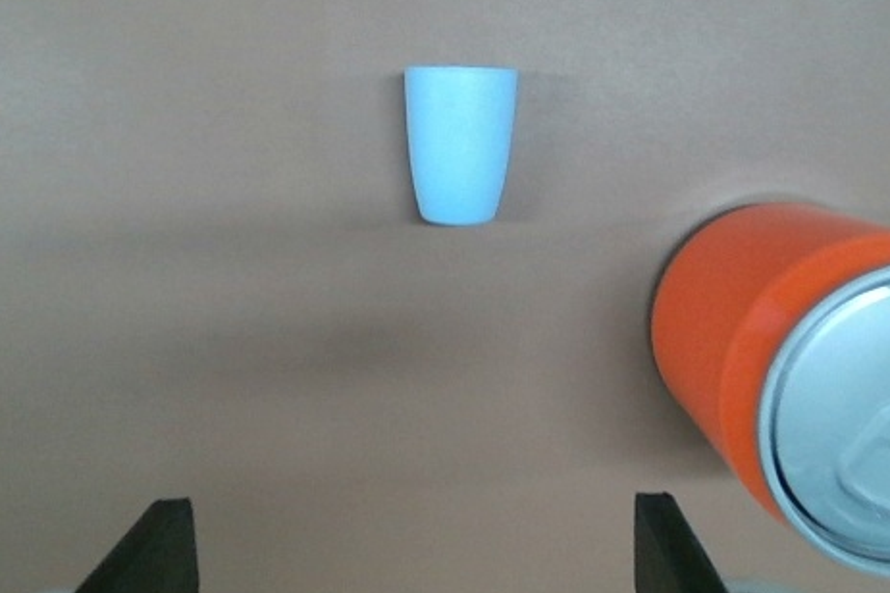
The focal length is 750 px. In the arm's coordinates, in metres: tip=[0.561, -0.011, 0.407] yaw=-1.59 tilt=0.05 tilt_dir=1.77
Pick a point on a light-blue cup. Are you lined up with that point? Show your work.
Light-blue cup: at (457, 106)
Going straight down, the gripper lands at: (470, 247)
Gap right in the image ≈ -0.005 m
Gap up in the image ≈ 0.101 m
Image right, in the arm's axes = (cos(yaw), sin(yaw)) = (cos(-1.59), sin(-1.59)) = (-0.019, -1.000)
Image up, in the arm's axes = (-sin(yaw), cos(yaw)) = (1.000, -0.019)
Move = gap right × image right + gap up × image up = -0.005 × (-0.019, -1.000) + 0.101 × (1.000, -0.019) = (0.101, 0.003) m
Goal = tip + move = (0.561, -0.011) + (0.101, 0.003) = (0.662, -0.008) m
Distance to move = √(0.101² + 0.003²) = 0.101 m
Lined up (within 0.02 m)? 0.101 ≥ 0.02, so no
